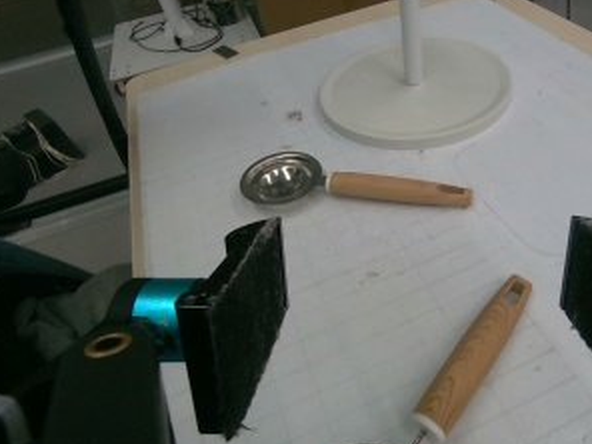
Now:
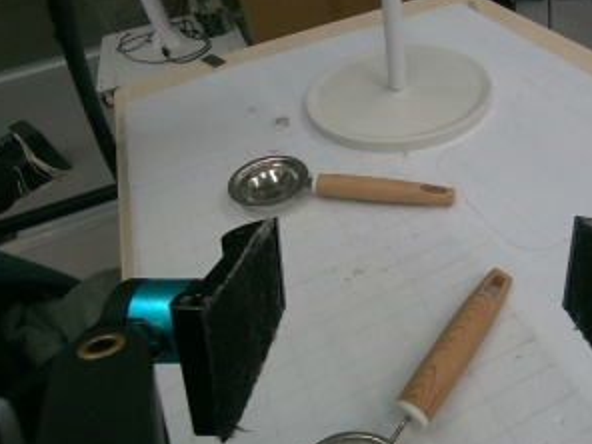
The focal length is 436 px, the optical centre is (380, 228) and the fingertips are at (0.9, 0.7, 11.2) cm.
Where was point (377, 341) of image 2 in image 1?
[391, 348]
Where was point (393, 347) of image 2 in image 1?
[408, 354]
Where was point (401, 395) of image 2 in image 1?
[416, 407]
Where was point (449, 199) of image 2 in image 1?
[466, 199]
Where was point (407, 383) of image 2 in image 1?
[424, 395]
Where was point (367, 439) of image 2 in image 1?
out of view
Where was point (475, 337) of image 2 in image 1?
[493, 346]
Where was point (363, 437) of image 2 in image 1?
out of view
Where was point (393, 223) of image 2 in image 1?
[408, 224]
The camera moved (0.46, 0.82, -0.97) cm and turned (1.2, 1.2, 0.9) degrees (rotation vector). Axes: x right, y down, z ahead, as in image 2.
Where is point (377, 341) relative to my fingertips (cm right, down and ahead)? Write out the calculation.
Match in image 1: (391, 348)
Lens distortion: small
With the camera's turn undone = (391, 348) rotated by (-1.2, -1.2, -0.9) degrees = (384, 358)
Disparity in y = 358 − 341 = 17 px
Pixels from centre = 358 − 228 = 130 px
Depth = (focal length × move down − pixels from centre × move ahead) / disparity = (436 × 0.82 − 130 × (-0.97)) / 17 = (357.52 − (-126.1)) / 17 = 483.62 / 17 = 28.4 cm
Right of the camera = (x − centre x) × depth / focal length = (377 − 380) × 28.4 / 436 = -0.2 cm
Down from the camera = (y − centre y) × depth / focal length = (341 − 228) × 28.4 / 436 = 7.4 cm
From the fingertips = (right, down, depth) − fingertips = (-0.2, 7.4, 28.4) − (0.9, 0.7, 11.2) = (-1.1, 6.7, 17.2) cm
Between the fingers? no
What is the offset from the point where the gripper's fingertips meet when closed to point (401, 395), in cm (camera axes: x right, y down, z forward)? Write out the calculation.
Match in image 1: (416, 407)
Lens distortion: small
With the camera's turn undone = (416, 407) rotated by (-1.2, -1.2, -0.9) degrees = (410, 417)
Disparity in y = 417 − 395 = 22 px
Pixels from centre = 417 − 228 = 189 px
Depth = (focal length × move down − pixels from centre × move ahead) / disparity = (436 × 0.82 − 189 × (-0.97)) / 22 = (357.52 − (-183.33)) / 22 = 540.85 / 22 = 24.6 cm
Right of the camera = (x − centre x) × depth / focal length = (401 − 380) × 24.6 / 436 = 1.2 cm
Down from the camera = (y − centre y) × depth / focal length = (395 − 228) × 24.6 / 436 = 9.4 cm
From the fingertips = (right, down, depth) − fingertips = (1.2, 9.4, 24.6) − (0.9, 0.7, 11.2) = (0.3, 8.7, 13.4) cm
Between the fingers? no
